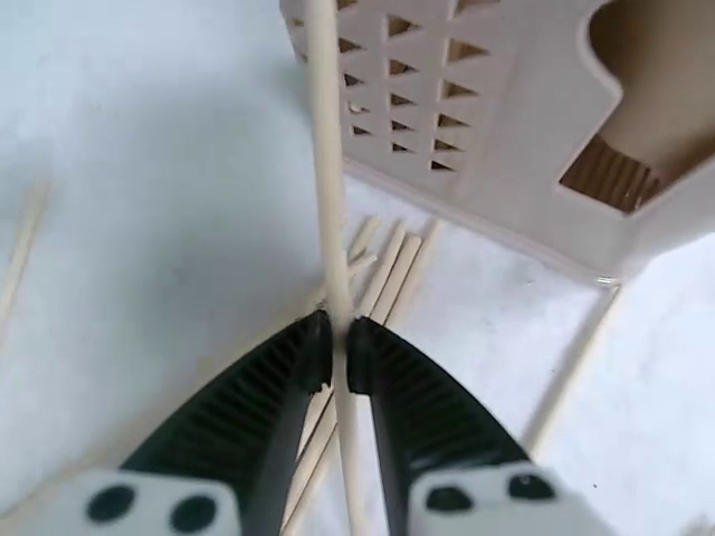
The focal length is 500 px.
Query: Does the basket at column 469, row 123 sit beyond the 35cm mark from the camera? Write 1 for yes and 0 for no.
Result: 0
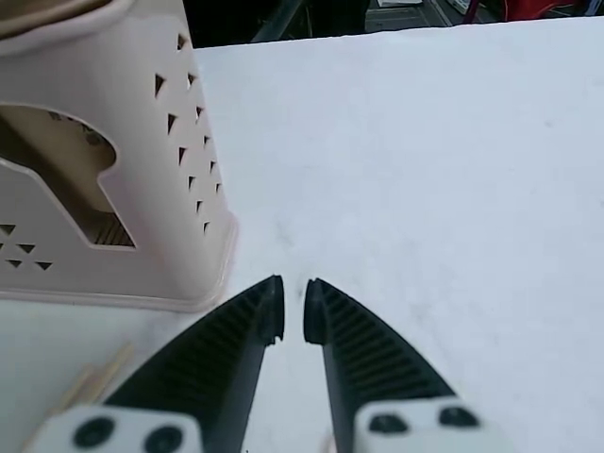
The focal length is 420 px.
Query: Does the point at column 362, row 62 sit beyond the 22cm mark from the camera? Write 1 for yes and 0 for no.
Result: 1
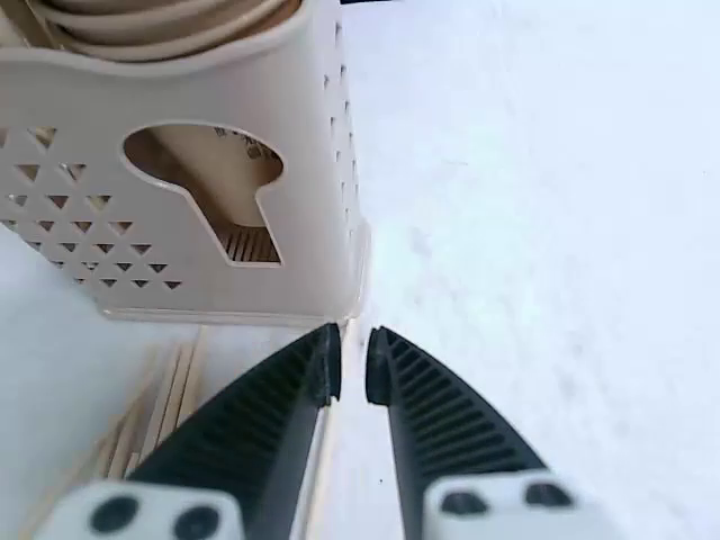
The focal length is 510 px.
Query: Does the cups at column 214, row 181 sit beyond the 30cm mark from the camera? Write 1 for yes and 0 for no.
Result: 0
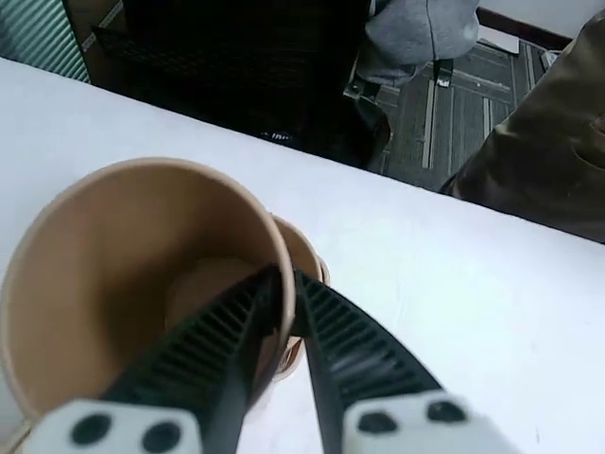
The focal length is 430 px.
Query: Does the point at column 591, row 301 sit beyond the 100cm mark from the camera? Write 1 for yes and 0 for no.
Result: 0
